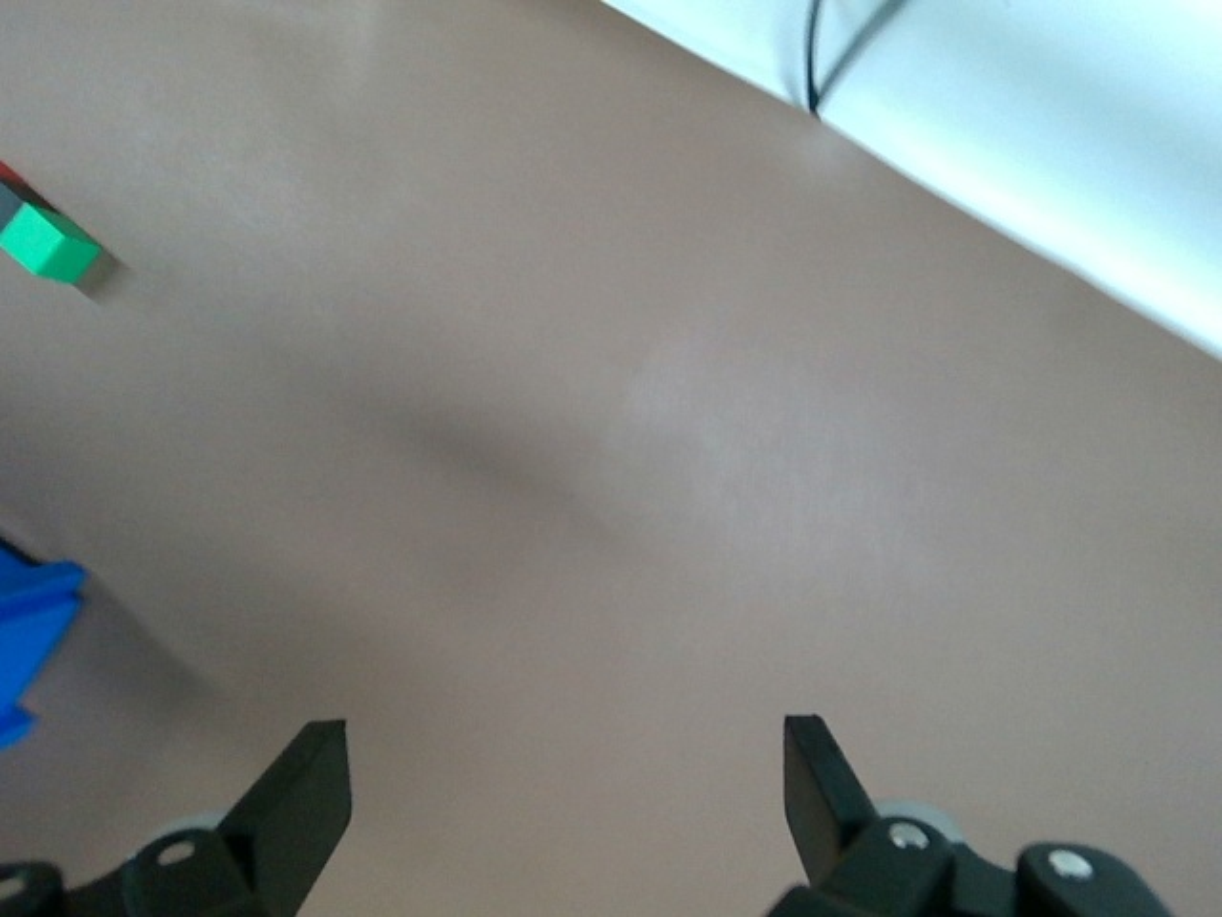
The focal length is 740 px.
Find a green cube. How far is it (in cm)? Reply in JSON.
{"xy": [41, 237], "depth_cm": 49.6}
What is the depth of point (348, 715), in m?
0.539
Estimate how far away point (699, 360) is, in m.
0.519
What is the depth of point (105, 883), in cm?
10.5
